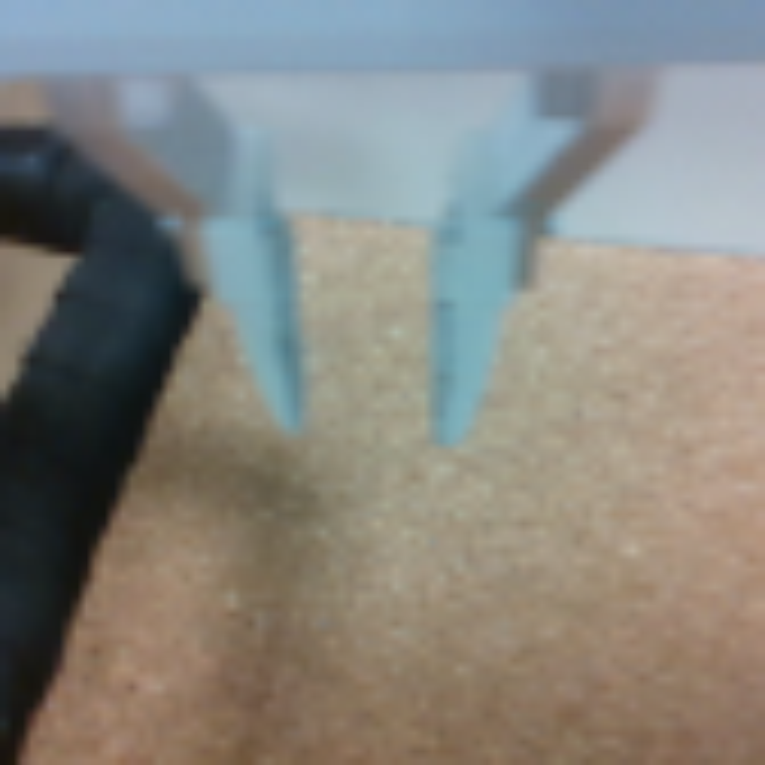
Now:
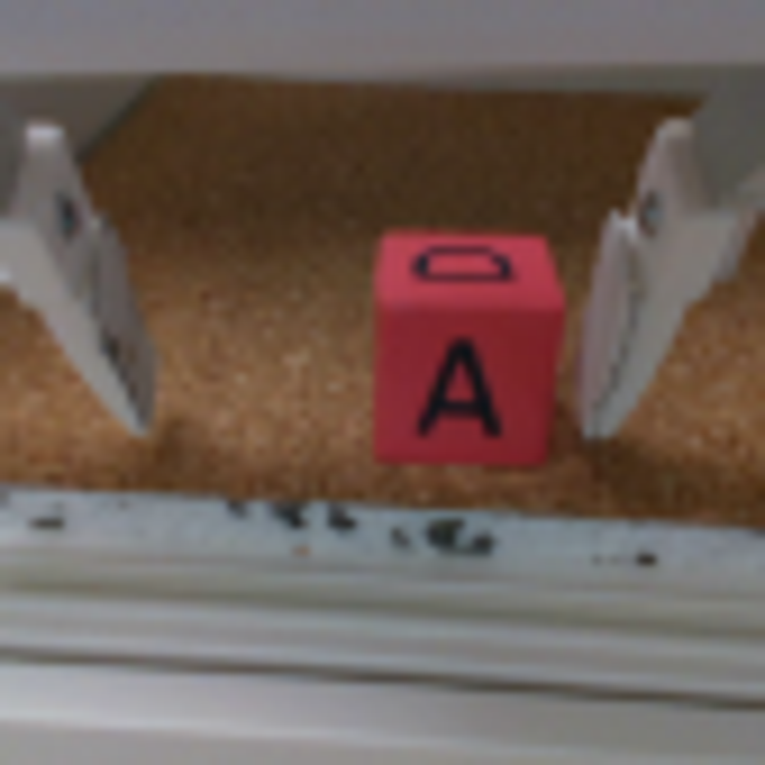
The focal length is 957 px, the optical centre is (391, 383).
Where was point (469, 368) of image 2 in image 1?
out of view
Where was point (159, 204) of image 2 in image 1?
out of view
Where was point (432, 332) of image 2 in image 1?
out of view
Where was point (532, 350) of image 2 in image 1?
out of view
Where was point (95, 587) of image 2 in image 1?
out of view
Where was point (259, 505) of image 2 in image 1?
out of view
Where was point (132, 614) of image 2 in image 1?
out of view
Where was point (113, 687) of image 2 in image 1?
out of view
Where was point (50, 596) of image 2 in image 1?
out of view
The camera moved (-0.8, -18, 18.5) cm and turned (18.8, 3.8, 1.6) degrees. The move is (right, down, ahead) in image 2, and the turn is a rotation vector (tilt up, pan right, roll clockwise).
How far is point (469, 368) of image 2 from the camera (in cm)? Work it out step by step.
In image 1: out of view, so can't triangulate
Depth by eye ≈ 18.1 cm
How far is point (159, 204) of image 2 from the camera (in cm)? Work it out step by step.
In image 1: out of view, so can't triangulate
Depth by eye ≈ 31.2 cm
